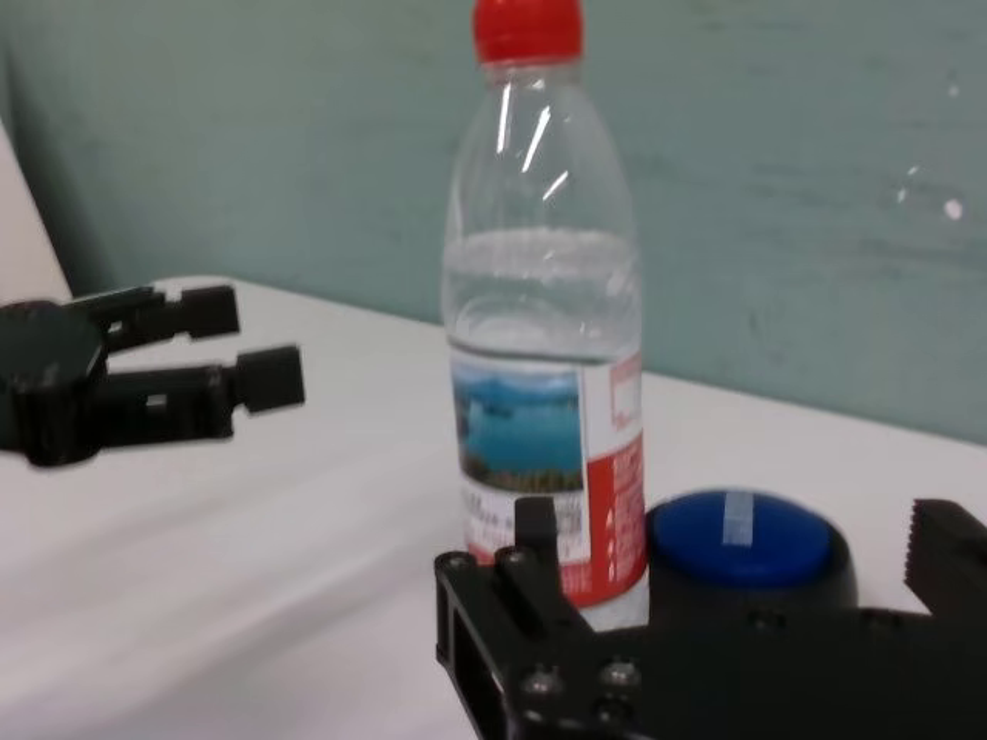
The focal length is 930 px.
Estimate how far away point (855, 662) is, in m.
0.112
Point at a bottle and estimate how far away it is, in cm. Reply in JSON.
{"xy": [540, 341], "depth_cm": 27.0}
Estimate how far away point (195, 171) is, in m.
0.934
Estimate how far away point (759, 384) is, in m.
0.576
